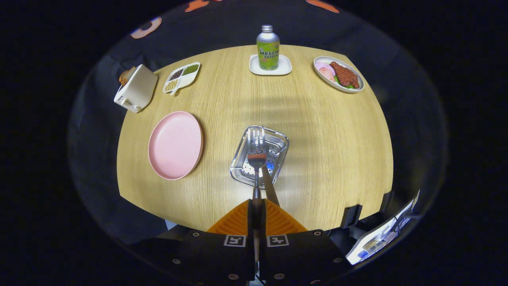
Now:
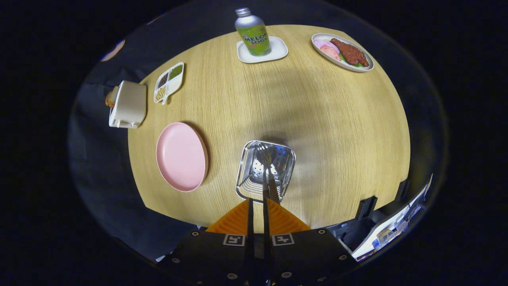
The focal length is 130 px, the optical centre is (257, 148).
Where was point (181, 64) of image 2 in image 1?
[198, 64]
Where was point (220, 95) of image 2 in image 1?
[227, 96]
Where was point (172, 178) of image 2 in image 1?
[158, 164]
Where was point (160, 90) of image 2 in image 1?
[172, 82]
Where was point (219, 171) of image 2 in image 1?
[210, 164]
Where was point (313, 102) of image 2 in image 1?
[306, 113]
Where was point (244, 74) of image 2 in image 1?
[251, 82]
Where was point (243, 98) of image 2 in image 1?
[246, 102]
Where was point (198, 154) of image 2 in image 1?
[193, 144]
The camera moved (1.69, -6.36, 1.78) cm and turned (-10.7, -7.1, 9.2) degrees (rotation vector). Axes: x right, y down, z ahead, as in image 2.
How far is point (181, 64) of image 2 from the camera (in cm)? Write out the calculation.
Same point in image 1: (198, 64)
Lens distortion: too large to triangulate
Depth ≈ 31.4 cm
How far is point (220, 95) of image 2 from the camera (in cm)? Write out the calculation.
Same point in image 1: (227, 96)
Lens distortion: too large to triangulate
Depth ≈ 29.7 cm
